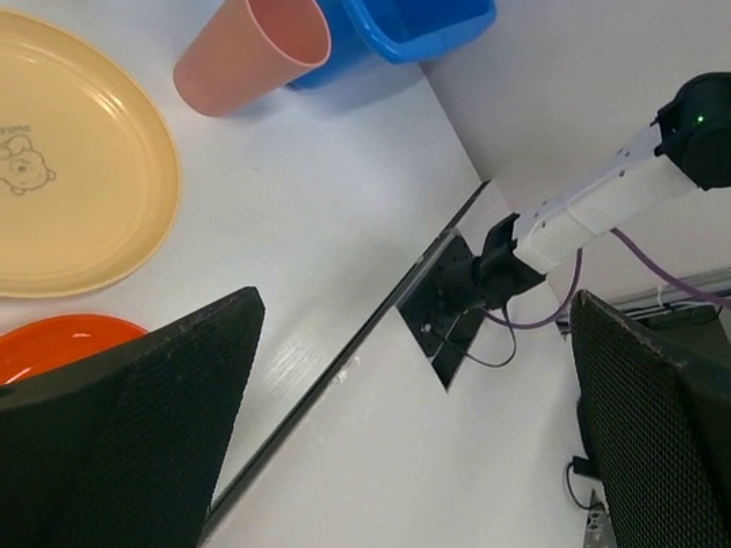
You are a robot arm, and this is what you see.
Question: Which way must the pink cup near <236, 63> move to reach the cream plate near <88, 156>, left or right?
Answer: left

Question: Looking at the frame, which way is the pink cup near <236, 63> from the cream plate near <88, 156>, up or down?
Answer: up

